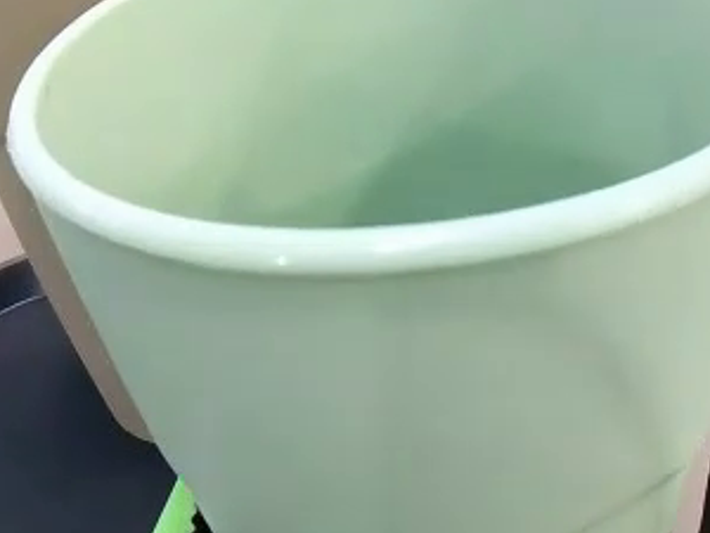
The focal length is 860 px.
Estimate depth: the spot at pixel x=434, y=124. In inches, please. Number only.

4.9

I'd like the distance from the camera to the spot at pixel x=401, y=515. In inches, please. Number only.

2.9

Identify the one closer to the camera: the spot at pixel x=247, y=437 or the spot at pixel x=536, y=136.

spot at pixel x=247, y=437

